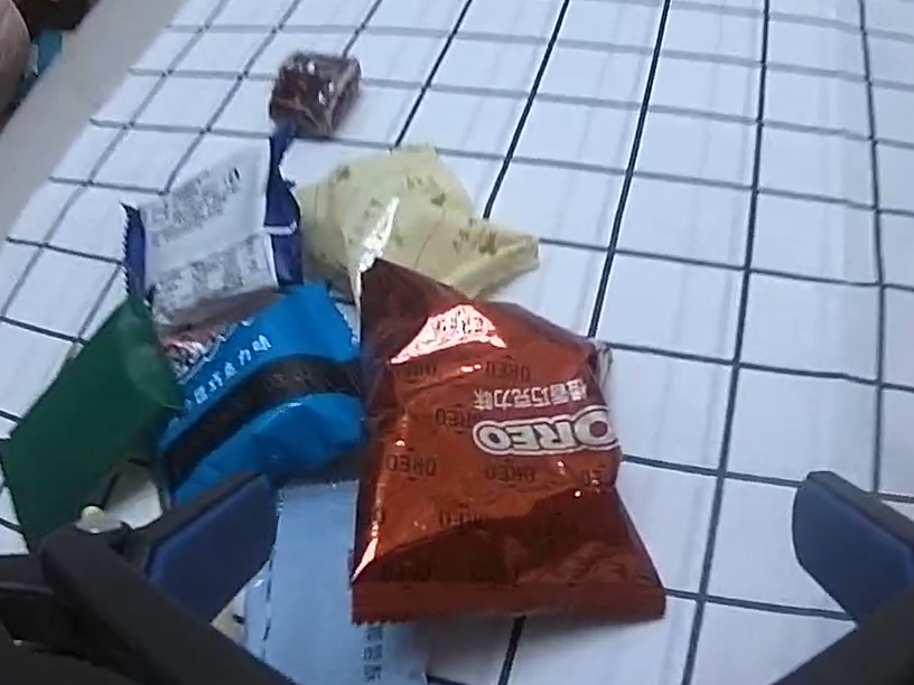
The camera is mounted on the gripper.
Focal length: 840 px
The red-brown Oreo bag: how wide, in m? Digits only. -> 0.063
